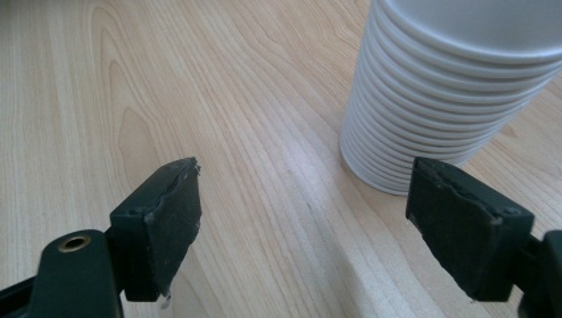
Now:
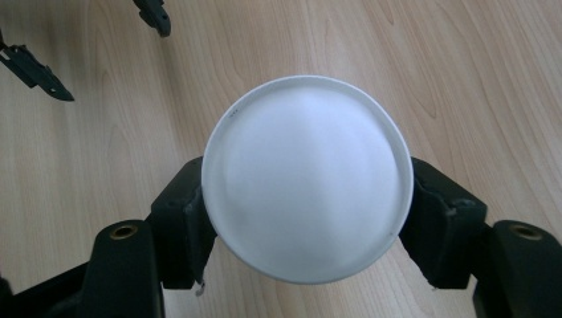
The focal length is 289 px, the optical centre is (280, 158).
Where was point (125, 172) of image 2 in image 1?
[145, 156]
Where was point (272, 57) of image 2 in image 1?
[306, 23]
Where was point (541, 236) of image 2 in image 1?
on the gripper
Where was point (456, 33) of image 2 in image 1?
out of view
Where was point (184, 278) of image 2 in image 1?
on the gripper
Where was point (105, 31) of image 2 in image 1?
[112, 29]
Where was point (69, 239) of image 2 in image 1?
hidden
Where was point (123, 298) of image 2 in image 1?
on the gripper
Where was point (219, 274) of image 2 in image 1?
[313, 263]
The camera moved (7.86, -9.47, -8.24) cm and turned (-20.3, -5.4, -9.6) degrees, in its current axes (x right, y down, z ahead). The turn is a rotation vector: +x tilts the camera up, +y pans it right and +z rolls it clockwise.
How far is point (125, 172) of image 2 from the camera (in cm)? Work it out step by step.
In image 1: (145, 156)
Lens distortion: small
Corrected for the turn = (145, 156) rotated by (20.3, 5.4, 9.6) degrees = (179, 29)
Shift in y = 29 − 172 = -143 px
Pixels from centre = 29 − 158 = -129 px
Depth = (focal length × move down − pixels from centre × move ahead) ÷ shift = (289 × (-9.47) − (-129) × (-8.24)) ÷ (-143) = (-2736.83 − 1062.96) ÷ (-143) = -3799.79 ÷ (-143) = 26.6 cm
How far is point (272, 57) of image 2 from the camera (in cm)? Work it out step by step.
In image 1: (306, 23)
Lens distortion: small
Corrected for the turn = (306, 23) rotated by (20.3, 5.4, 9.6) degrees = (385, -127)
Shift in y = -127 − 57 = -184 px
Pixels from centre = -127 − 158 = -285 px
Depth = (focal length × move down − pixels from centre × move ahead) ÷ shift = (289 × (-9.47) − (-285) × (-8.24)) ÷ (-184) = (-2736.83 − 2348.4) ÷ (-184) = -5085.23 ÷ (-184) = 27.6 cm
